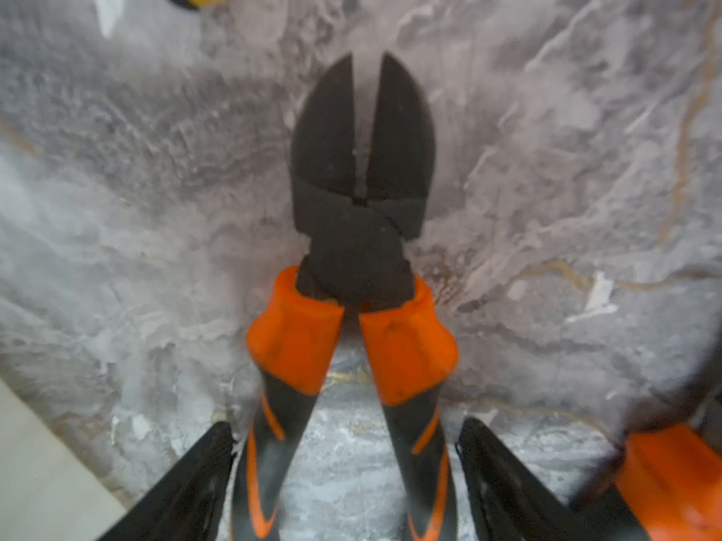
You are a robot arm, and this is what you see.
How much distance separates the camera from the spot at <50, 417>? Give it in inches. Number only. 3.9
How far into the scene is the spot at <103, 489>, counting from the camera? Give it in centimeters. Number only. 10.9
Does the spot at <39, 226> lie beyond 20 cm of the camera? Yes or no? No.
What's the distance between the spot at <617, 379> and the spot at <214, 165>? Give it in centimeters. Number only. 11.6
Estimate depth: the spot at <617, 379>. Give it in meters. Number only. 0.087
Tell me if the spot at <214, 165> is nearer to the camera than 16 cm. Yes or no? Yes.
